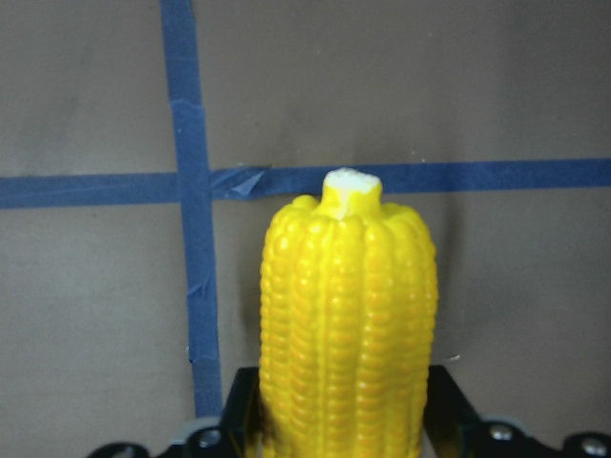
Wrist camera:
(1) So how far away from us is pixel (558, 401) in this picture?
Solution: Around 0.175 m.
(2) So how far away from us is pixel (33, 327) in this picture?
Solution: Around 0.150 m.
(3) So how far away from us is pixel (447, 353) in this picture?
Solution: Around 0.166 m.
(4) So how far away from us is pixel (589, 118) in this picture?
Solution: Around 0.151 m.
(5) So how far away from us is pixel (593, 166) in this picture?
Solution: Around 0.154 m.
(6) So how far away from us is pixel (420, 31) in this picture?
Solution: Around 0.139 m.
